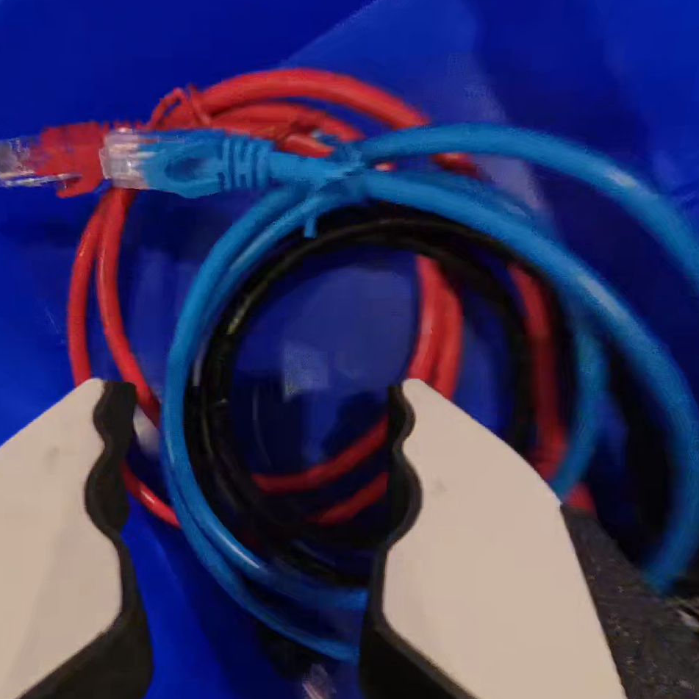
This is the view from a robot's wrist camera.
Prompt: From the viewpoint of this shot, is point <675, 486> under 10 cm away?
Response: Nope

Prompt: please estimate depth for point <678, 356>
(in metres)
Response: The camera is 0.176 m from point <678, 356>.

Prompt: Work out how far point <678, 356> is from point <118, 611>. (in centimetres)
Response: Around 16.1 cm.

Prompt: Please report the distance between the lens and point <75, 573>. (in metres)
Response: Roughly 0.070 m from the viewpoint.

